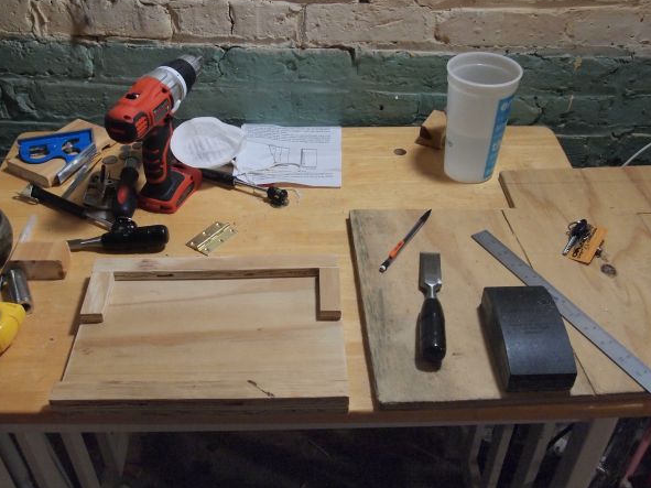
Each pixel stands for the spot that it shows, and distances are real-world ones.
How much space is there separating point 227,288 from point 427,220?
0.35 m

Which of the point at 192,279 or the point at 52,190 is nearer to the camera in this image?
the point at 192,279

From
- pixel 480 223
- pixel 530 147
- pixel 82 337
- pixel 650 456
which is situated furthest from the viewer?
pixel 650 456

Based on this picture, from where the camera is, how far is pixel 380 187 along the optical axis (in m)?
1.17

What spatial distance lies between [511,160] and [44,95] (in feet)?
3.10

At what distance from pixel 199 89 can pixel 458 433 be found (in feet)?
3.49

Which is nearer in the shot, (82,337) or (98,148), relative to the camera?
(82,337)

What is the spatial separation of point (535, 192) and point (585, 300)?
26 cm

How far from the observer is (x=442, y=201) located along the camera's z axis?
1.14m

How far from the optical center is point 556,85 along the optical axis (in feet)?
4.47

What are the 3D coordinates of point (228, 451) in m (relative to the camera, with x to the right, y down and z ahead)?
(-0.26, 0.55, 1.70)

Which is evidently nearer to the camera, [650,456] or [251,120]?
[251,120]

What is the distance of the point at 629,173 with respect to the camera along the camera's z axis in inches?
45.8

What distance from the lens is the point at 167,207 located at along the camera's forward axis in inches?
43.1

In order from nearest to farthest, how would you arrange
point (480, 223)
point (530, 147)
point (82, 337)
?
point (82, 337) < point (480, 223) < point (530, 147)

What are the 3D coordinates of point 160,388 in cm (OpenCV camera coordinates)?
(-20, 17, 78)

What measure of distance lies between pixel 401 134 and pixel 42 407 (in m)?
0.84

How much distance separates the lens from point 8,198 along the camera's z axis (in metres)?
1.13

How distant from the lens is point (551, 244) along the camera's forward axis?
102 centimetres

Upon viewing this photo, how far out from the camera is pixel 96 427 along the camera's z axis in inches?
32.7

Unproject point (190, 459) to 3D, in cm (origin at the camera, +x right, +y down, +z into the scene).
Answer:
(-35, 56, 168)

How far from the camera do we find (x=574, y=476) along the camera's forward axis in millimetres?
985

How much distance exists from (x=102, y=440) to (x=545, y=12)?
4.36ft
